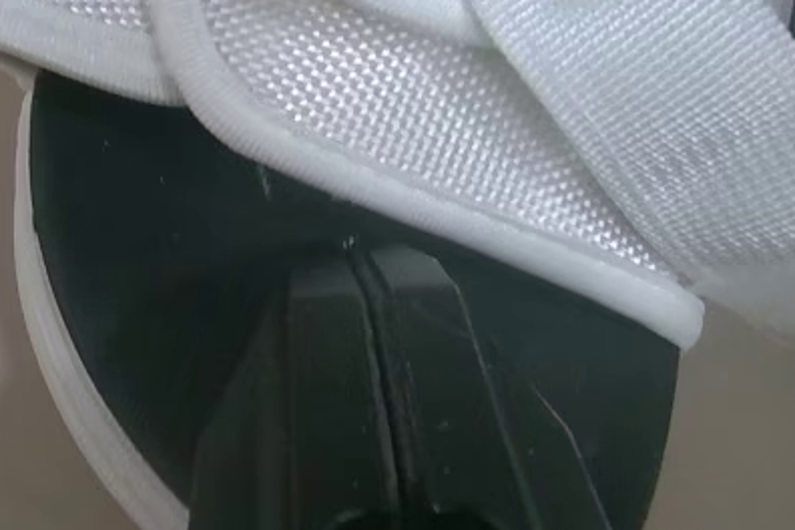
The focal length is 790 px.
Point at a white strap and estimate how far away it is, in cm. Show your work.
Location: (673, 81)
Edge pixels: (587, 161), (776, 19)
Span in pixels = sqrt((776 - 587)^2 + (161 - 19)^2) = 236 px
Physical span: about 2.8 cm
Distance = focal length * physical span / span in pixels = 790 * 2.8 / 236 = 9.4 cm
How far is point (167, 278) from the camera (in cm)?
9.5
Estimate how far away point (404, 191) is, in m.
0.097
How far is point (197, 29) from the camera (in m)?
0.093
